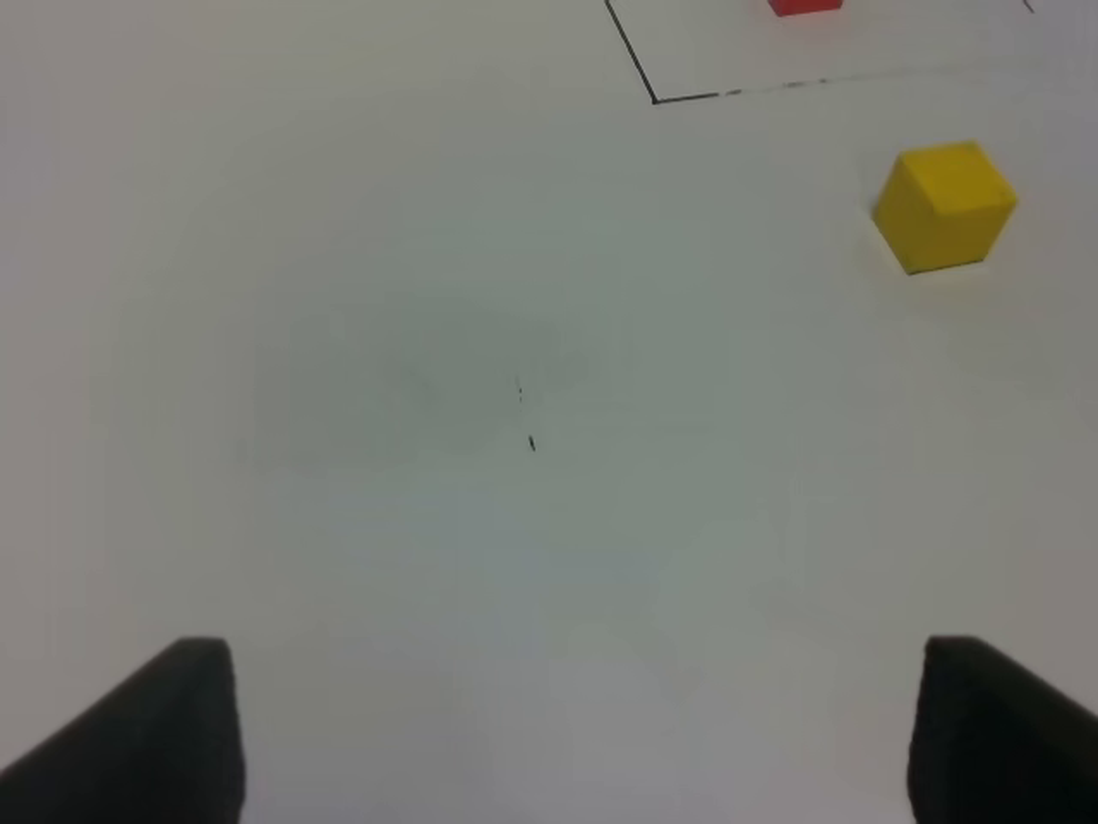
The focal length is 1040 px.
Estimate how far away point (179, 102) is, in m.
0.509
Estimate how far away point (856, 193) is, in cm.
50.2
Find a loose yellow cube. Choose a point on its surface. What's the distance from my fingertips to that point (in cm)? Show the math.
Where the fingertips would meet: at (587, 672), depth ≈ 12.4 cm
Loose yellow cube: at (942, 208), depth ≈ 44.3 cm
Ahead = object depth - fingertip depth = 44.3 - 12.4 = 31.9 cm
Right of the fingertips ≈ 15.9 cm
Down from the fingertips ≈ -11.9 cm
Distance = √(ahead² + right² + down²) = √(31.9² + 15.9² + (-11.9)²) = 37.6 cm
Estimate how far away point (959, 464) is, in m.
0.415
